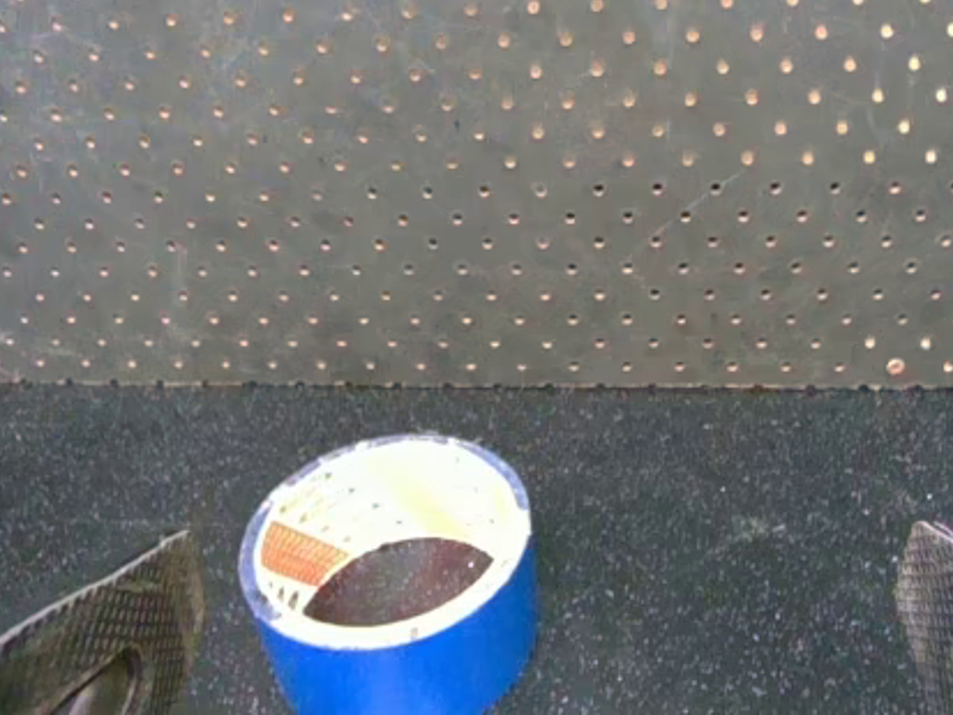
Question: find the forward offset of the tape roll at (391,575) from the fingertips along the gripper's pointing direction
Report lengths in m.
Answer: around 0.13 meters

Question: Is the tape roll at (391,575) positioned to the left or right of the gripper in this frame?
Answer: left

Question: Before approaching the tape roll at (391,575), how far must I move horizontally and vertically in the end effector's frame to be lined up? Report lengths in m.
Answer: left 0.06 meters, down 0.15 meters

